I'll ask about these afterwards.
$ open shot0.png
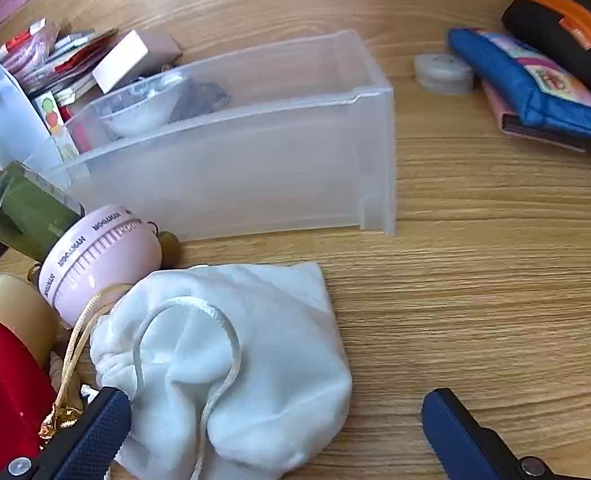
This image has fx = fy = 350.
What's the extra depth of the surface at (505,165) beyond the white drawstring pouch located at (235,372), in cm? by 11.7 centimetres
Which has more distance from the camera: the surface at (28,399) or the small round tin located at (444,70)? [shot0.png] My answer is the small round tin located at (444,70).
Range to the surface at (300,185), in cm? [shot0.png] The surface at (300,185) sits about 16.7 centimetres away.
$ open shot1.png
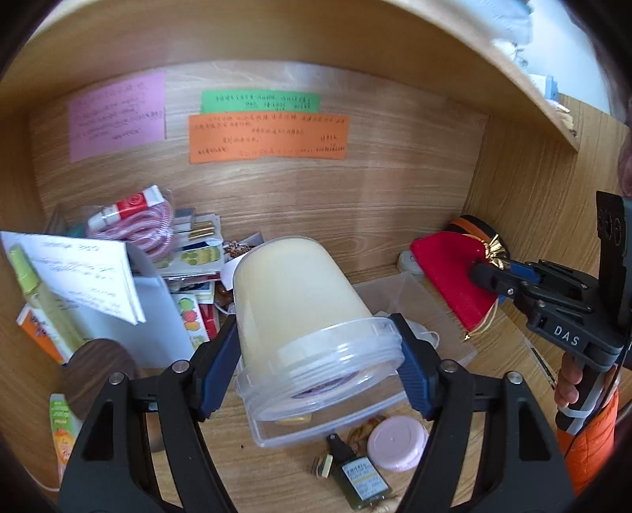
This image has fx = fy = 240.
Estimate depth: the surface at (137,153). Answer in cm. Its depth is about 21.7 centimetres.
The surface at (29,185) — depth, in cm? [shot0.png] About 12.8 centimetres.
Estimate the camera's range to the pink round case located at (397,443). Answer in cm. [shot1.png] Somewhere near 17.1 centimetres.
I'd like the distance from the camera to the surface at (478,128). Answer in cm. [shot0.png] Approximately 25.2 centimetres.
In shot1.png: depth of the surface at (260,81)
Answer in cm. About 22.5 centimetres from the camera.
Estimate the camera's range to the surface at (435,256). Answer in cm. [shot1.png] About 15.8 centimetres.
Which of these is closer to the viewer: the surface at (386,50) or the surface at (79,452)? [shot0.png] That's the surface at (79,452).
